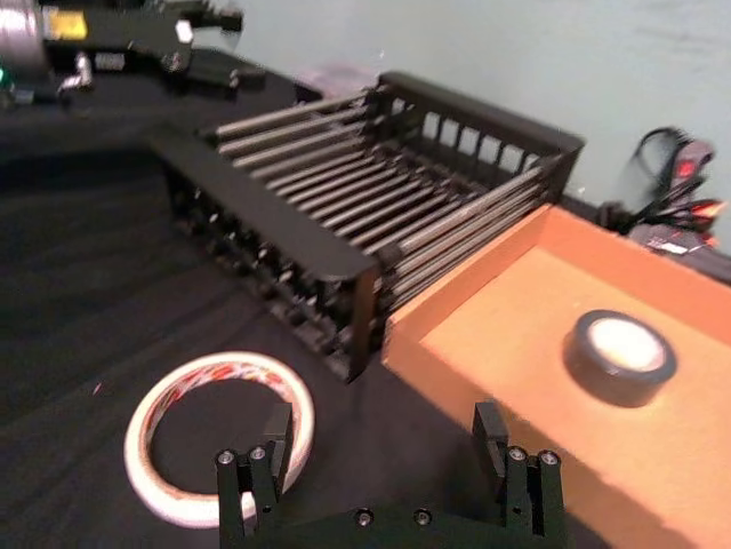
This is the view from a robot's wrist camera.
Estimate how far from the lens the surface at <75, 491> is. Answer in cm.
Around 20.9 centimeters.

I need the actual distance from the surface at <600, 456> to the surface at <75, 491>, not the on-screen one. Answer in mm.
That's roughly 266 millimeters.

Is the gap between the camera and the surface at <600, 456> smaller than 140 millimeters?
no

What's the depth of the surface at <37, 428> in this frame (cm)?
I'd estimate 23.1 centimeters.

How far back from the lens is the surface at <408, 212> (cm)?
About 39.3 centimeters.

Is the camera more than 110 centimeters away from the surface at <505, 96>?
no

